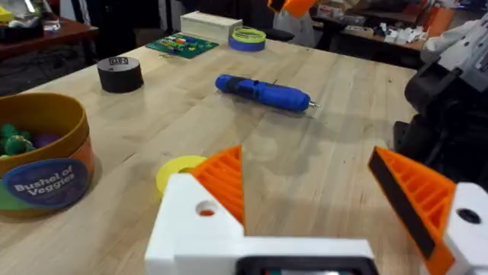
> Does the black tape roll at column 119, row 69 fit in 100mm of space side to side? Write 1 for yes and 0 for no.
1
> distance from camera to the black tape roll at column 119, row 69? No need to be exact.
23in
